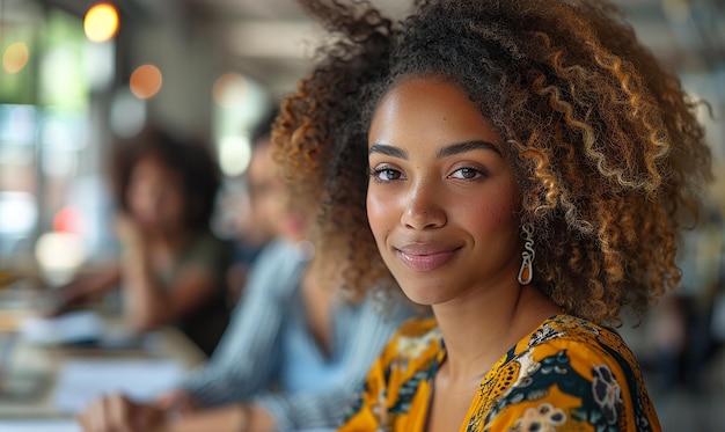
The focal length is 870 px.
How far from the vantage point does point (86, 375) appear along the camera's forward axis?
8.82 feet

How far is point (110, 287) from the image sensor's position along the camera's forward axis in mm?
4113

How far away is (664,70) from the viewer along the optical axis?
4.41 ft

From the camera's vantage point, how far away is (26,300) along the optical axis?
3.88m

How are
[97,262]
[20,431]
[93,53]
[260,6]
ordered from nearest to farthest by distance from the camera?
[20,431]
[97,262]
[93,53]
[260,6]

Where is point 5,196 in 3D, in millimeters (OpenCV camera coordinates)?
(-2963, -163, 7207)

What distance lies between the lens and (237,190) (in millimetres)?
11586

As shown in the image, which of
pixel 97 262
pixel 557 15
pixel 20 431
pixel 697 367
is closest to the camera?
pixel 557 15

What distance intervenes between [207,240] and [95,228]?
5032mm

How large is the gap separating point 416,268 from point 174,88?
33.5ft

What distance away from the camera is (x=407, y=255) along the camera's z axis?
1207 millimetres

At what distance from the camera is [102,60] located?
8.95 metres

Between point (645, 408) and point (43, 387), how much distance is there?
2.03 meters

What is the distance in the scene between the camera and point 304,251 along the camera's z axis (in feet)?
8.34

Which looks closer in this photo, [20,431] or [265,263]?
[20,431]

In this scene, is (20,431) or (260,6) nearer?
(20,431)

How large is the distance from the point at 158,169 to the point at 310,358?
1.50 metres

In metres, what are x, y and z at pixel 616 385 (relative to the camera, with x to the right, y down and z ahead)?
(0.29, 0.19, 0.98)

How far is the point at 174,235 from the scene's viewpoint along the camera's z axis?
142 inches

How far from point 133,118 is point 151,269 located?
6.25 m

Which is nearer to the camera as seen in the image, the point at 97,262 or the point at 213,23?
the point at 97,262

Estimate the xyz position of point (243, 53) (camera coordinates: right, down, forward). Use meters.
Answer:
(-1.84, -2.52, 13.48)

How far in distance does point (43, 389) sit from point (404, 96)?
180 cm
